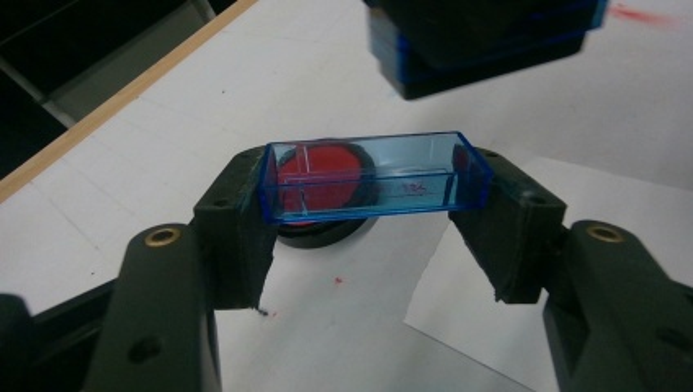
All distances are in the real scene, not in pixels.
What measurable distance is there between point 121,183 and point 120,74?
4.844ft

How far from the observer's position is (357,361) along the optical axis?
0.144 m

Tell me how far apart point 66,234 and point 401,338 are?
250 mm

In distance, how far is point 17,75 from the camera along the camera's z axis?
3.934 feet

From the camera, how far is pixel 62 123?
1.325 meters

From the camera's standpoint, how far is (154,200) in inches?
9.77

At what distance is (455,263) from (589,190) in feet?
0.231

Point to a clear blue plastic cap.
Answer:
(376,177)

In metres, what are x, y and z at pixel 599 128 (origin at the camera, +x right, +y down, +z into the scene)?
(0.128, -0.035, 0.179)

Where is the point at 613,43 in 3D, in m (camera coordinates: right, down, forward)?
(0.162, -0.093, 0.213)

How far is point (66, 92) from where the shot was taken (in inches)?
51.92

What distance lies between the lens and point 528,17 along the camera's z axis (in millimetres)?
74

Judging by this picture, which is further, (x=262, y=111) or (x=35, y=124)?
(x=35, y=124)

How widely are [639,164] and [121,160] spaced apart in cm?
34.7

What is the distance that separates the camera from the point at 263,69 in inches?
12.56

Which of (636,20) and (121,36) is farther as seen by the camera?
(121,36)

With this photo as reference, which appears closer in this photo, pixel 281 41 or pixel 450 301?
pixel 450 301

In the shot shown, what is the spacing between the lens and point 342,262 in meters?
0.175
